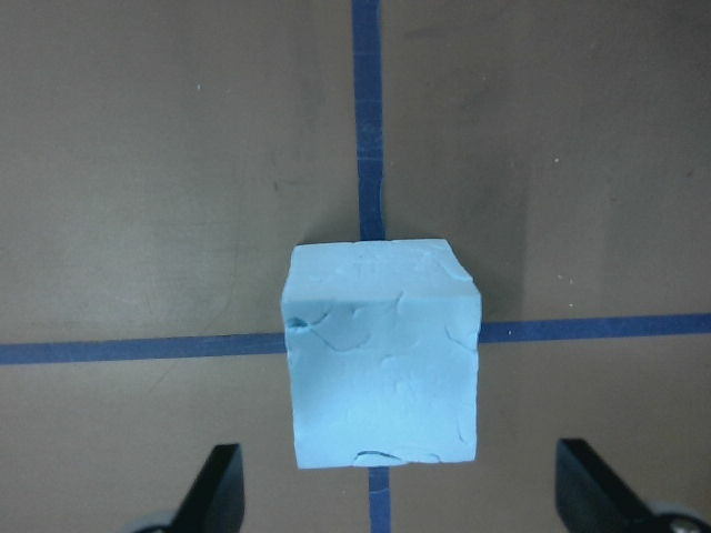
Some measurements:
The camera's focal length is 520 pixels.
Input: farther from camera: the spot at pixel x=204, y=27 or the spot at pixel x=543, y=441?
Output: I think the spot at pixel x=543, y=441.
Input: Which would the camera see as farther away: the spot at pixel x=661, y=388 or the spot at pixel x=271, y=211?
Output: It's the spot at pixel x=661, y=388.
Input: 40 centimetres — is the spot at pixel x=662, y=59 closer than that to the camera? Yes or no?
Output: Yes
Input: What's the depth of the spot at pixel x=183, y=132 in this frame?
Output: Looks like 18.8 centimetres.
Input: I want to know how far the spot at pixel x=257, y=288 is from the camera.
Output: Maybe 21.0 centimetres.
